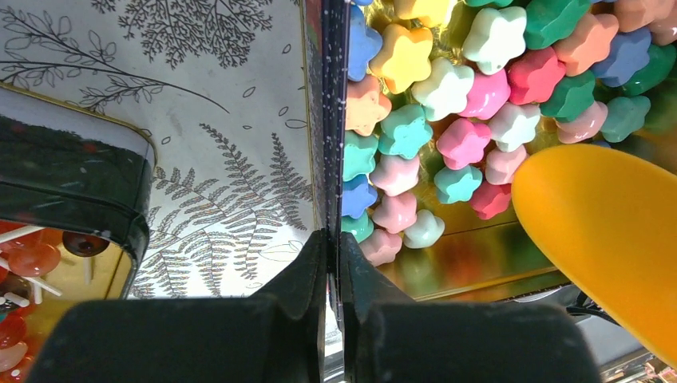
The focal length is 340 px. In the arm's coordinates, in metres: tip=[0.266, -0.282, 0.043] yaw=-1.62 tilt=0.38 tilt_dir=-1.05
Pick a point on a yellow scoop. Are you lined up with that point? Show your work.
Yellow scoop: pixel (595, 195)
Spot straight below the gripper: (316, 196)
Gap right in the image ≈ 0.105 m
Gap up in the image ≈ 0.019 m
Image right, in the arm's axes = (cos(yaw), sin(yaw)) = (cos(-1.62), sin(-1.62)) = (-0.049, -0.999)
Image up, in the arm's axes = (-sin(yaw), cos(yaw)) = (0.999, -0.049)
Move = gap right · image right + gap up · image up = 0.105 · (-0.049, -0.999) + 0.019 · (0.999, -0.049) = (0.014, -0.106) m
Goal = tip + move = (0.266, -0.282) + (0.014, -0.106) = (0.280, -0.388) m
Distance to move = √(0.014² + (-0.106)²) = 0.107 m
Lined up (within 0.02 m)? 0.107 ≥ 0.02, so no
